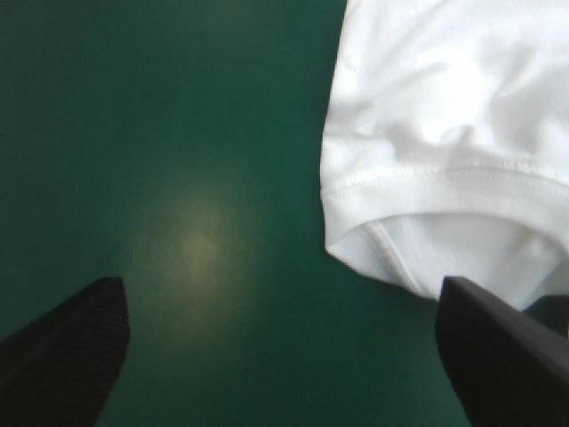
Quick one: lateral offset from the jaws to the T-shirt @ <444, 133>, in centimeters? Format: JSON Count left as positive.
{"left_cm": -7.8}
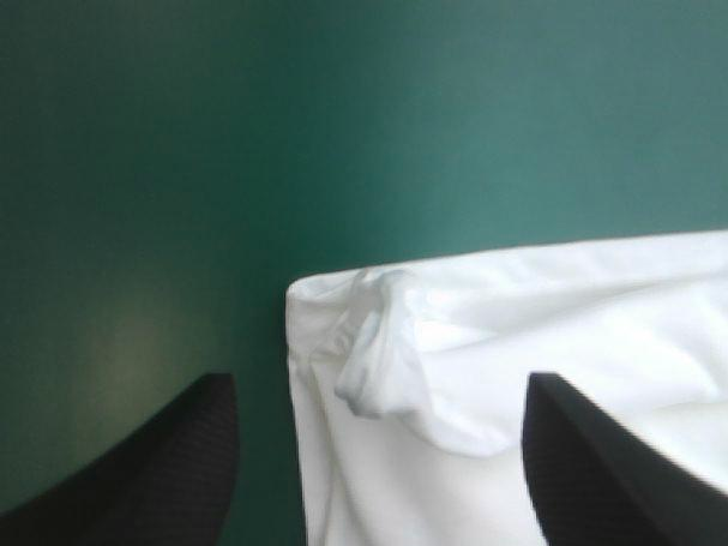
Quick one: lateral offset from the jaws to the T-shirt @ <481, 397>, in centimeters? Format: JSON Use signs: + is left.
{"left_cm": -4.1}
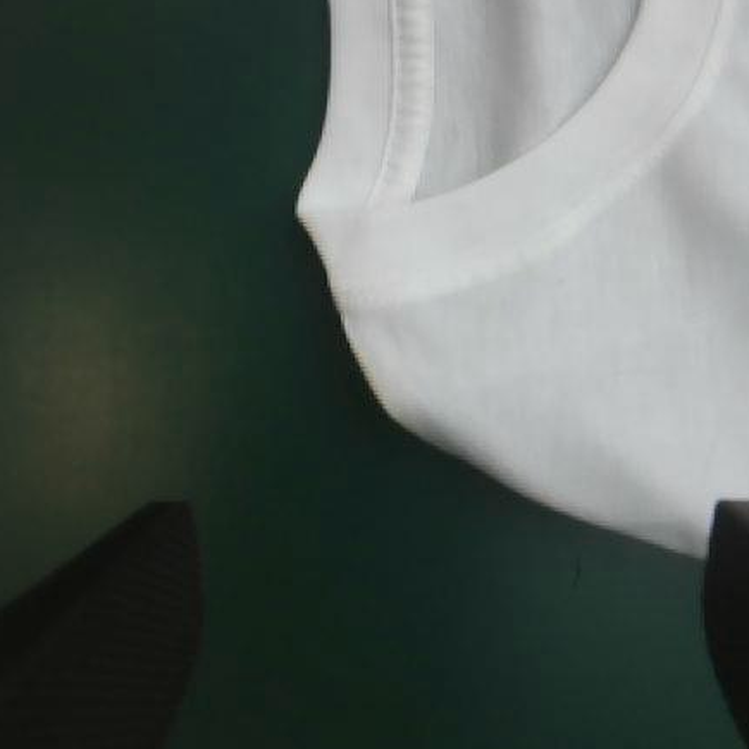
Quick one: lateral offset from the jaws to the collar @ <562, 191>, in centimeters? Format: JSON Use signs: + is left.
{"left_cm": -2.8}
